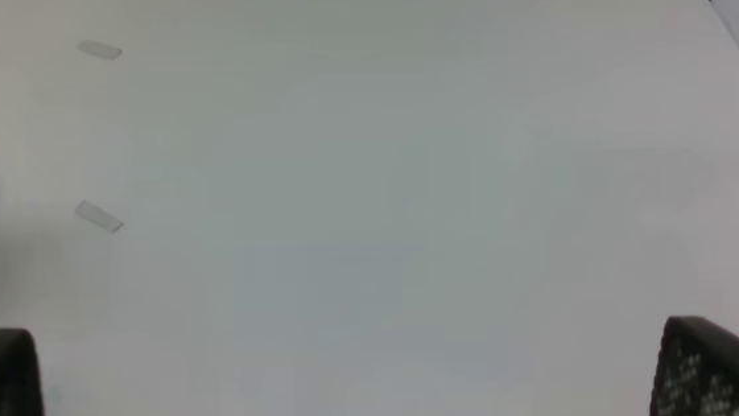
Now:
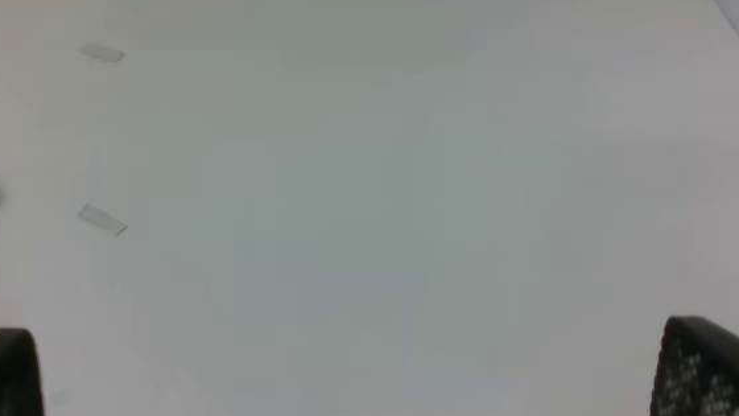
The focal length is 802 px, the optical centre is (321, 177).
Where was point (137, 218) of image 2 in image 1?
[133, 215]
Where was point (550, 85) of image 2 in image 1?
[549, 86]
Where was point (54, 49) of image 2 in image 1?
[51, 45]
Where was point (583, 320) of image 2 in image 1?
[581, 321]
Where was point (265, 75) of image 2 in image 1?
[263, 74]
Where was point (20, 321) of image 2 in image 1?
[16, 319]
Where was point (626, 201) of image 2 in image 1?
[624, 203]
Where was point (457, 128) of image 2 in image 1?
[455, 129]
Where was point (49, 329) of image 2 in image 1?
[44, 325]
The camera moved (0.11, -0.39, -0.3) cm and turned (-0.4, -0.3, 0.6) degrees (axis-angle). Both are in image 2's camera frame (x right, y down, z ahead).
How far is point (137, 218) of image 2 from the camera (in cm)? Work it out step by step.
Match in image 1: (133, 215)
Lens distortion: small
Corrected for the turn = (133, 215) rotated by (0.4, 0.3, -0.6) degrees = (138, 211)
Parallax in y = 211 − 218 = -7 px, too small to triangulate
Estimated depth ≈ 47.0 cm
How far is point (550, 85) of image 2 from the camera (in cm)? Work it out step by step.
Match in image 1: (549, 86)
Lens distortion: small
Corrected for the turn = (549, 86) rotated by (0.4, 0.3, -0.6) degrees = (553, 78)
Parallax in y = 78 − 85 = -7 px, too small to triangulate
Estimated depth ≈ 53.1 cm
